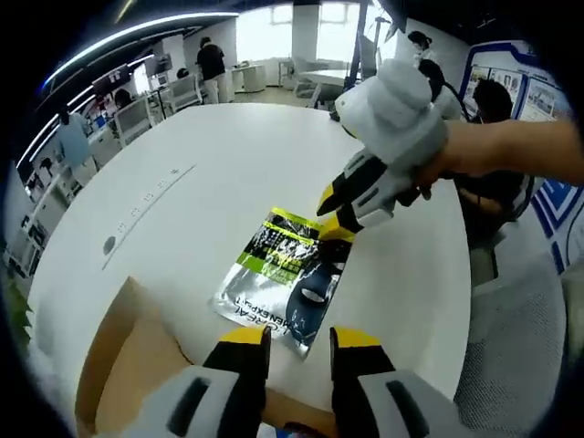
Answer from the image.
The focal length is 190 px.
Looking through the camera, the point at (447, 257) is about 24 centimeters away.
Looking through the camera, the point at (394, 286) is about 21 centimeters away.
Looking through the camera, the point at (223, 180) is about 32 centimeters away.
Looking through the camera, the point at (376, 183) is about 17 centimeters away.
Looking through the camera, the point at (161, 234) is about 25 centimeters away.
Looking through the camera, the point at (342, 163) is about 36 centimeters away.
